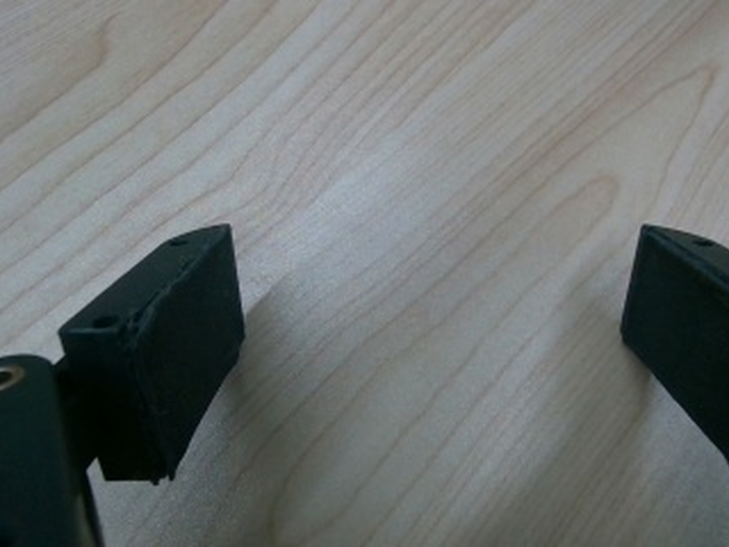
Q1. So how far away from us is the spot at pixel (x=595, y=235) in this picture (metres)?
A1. 0.111 metres

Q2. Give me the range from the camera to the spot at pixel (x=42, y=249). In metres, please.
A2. 0.117 metres

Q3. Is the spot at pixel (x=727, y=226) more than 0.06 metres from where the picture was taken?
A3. Yes

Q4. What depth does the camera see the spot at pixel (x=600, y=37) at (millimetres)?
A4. 134 millimetres

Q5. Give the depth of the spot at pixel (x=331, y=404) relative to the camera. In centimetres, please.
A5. 10.1 centimetres

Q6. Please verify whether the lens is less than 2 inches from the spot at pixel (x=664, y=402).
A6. No

